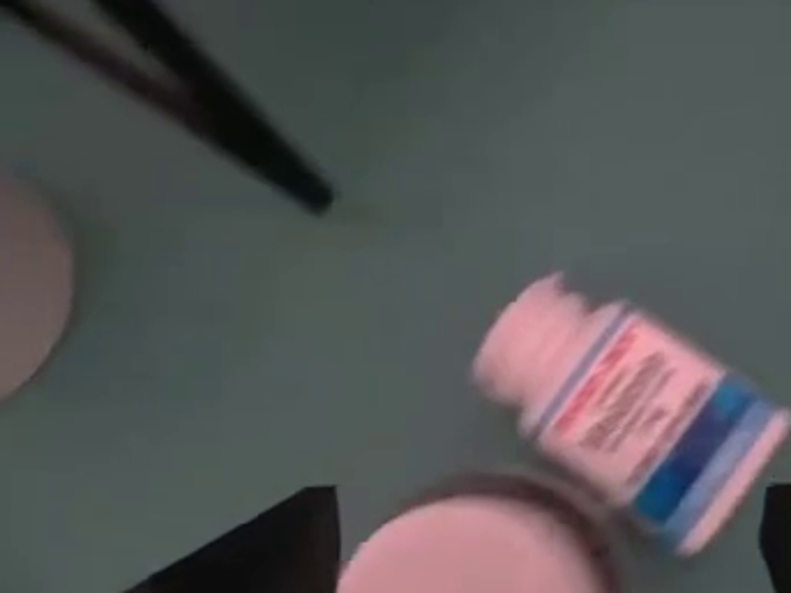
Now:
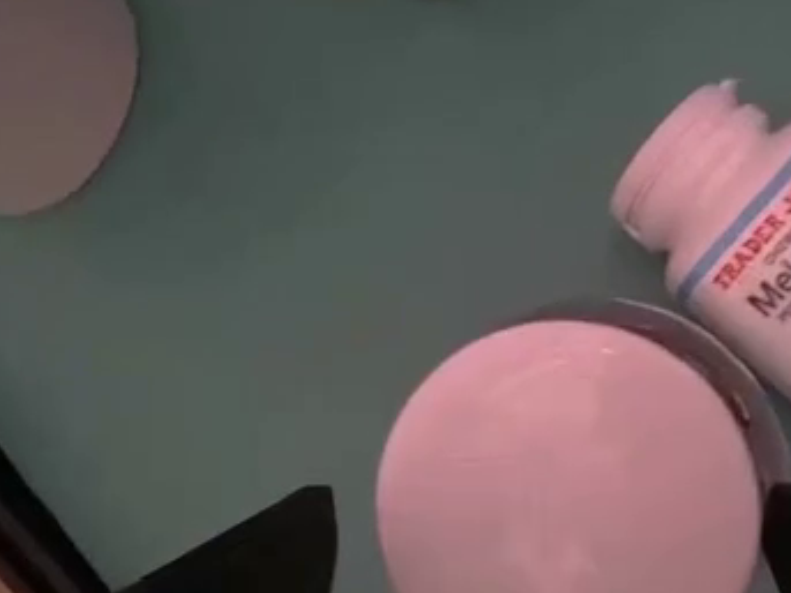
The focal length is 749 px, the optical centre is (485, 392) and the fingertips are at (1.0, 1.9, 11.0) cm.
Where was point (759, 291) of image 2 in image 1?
[590, 433]
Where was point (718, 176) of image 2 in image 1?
[552, 348]
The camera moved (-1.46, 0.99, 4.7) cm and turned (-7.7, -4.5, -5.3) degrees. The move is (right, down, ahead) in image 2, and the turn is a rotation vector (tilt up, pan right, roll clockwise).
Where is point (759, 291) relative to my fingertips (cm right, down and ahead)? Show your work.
Match in image 1: (590, 433)
Lens distortion: small
With the camera's turn undone = (590, 433) rotated by (7.7, 4.5, 5.3) degrees = (651, 345)
Disparity in x = 651 - 759 = -108 px
Pixels from centre = 651 - 485 = 166 px
Depth = (focal length * move right - pixels from centre * move ahead) / disparity = (749 * (-1.46) - 166 * 4.7) / (-108) = (-1093.54 - 780.2) / (-108) = -1873.74 / (-108) = 17.3 cm
Right of the camera = (x - centre x) * depth / focal length = (759 - 485) * 17.3 / 749 = 6.3 cm
Down from the camera = (y - centre y) * depth / focal length = (291 - 392) * 17.3 / 749 = -2.3 cm
Offset = (right, down, depth) - fingertips = (6.3, -2.3, 17.3) - (1.0, 1.9, 11.0) = (5.3, -4.2, 6.3) cm
Would the fingertips close on that exact spot? no
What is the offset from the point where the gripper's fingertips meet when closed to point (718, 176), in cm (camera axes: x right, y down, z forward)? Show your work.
Match in image 1: (552, 348)
Lens distortion: small
With the camera's turn undone = (552, 348) rotated by (7.7, 4.5, 5.3) degrees = (622, 254)
Disparity in x = 622 - 718 = -96 px
Pixels from centre = 622 - 485 = 137 px
Depth = (focal length * move right - pixels from centre * move ahead) / disparity = (749 * (-1.46) - 137 * 4.7) / (-96) = (-1093.54 - 643.9) / (-96) = -1737.44 / (-96) = 18.1 cm
Right of the camera = (x - centre x) * depth / focal length = (718 - 485) * 18.1 / 749 = 5.6 cm
Down from the camera = (y - centre y) * depth / focal length = (176 - 392) * 18.1 / 749 = -5.2 cm
Offset = (right, down, depth) - fingertips = (5.6, -5.2, 18.1) - (1.0, 1.9, 11.0) = (4.6, -7.1, 7.1) cm
Would the fingertips close on that exact spot? no
